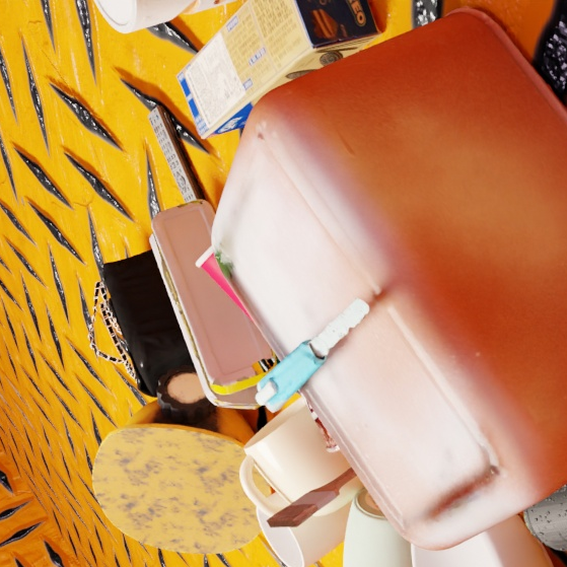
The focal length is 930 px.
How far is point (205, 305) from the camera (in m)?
0.81
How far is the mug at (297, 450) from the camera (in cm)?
86.4
